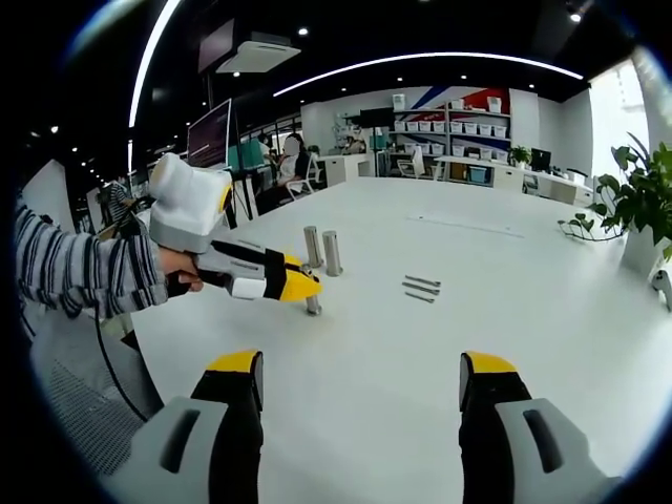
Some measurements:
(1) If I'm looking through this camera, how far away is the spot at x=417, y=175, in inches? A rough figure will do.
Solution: 151 inches
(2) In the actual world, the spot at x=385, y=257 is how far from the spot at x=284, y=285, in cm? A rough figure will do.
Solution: 21 centimetres
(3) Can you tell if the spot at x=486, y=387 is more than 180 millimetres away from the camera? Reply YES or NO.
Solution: NO
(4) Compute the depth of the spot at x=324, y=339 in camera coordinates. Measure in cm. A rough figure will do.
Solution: 22 centimetres
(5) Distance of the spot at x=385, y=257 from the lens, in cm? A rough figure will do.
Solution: 37 centimetres
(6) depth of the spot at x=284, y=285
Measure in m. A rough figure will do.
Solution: 0.20 metres
